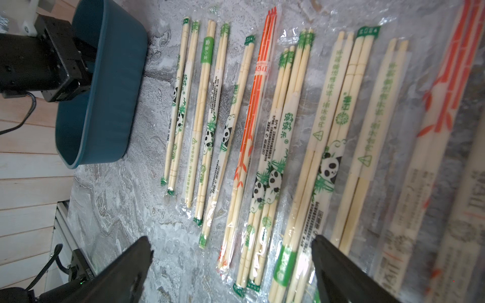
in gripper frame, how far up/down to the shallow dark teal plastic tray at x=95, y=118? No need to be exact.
2 cm up
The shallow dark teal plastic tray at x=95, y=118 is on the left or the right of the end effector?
left
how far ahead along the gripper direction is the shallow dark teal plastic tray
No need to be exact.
16 cm
